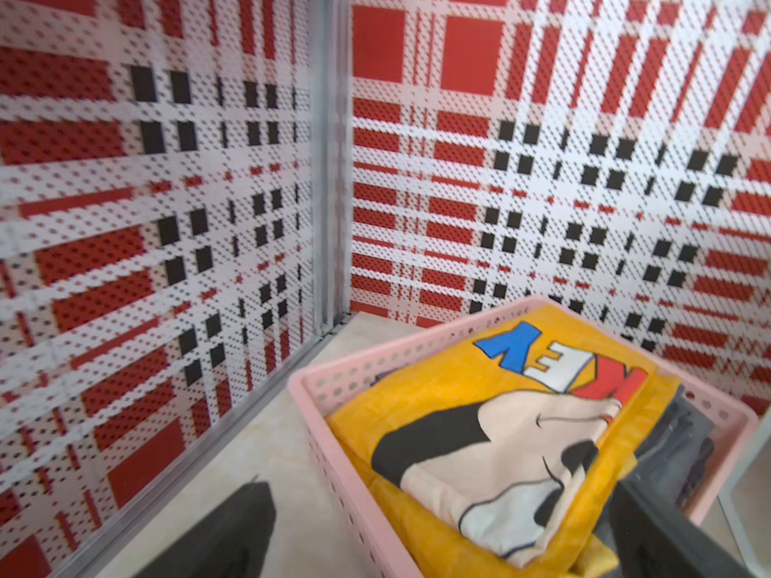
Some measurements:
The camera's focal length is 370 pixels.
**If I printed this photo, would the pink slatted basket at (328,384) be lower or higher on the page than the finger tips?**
Higher

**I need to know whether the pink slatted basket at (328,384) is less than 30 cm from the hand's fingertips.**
Yes

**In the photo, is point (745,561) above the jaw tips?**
No

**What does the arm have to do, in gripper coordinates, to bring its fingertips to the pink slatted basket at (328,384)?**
9.8 cm left; 12.2 cm down; 18.9 cm forward

